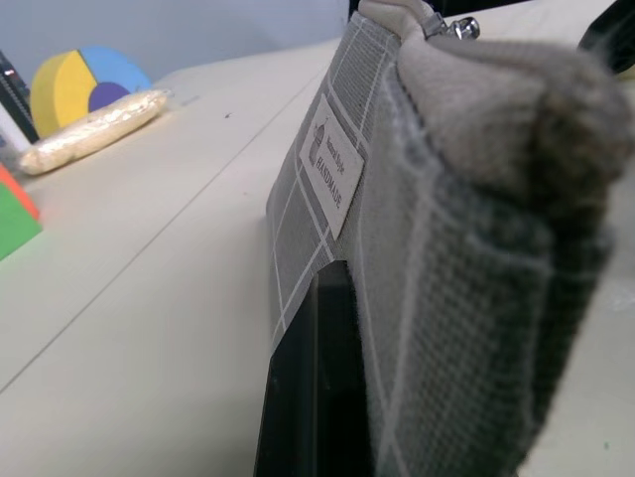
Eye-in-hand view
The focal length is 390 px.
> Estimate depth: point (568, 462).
4.1 inches
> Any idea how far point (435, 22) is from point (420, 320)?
3.0 inches
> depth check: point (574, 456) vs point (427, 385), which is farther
point (574, 456)
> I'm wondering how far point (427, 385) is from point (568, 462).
2.9 inches
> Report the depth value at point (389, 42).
4.2 inches
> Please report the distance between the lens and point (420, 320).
2.5 inches
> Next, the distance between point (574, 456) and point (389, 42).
4.8 inches
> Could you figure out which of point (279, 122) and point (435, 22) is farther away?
point (279, 122)
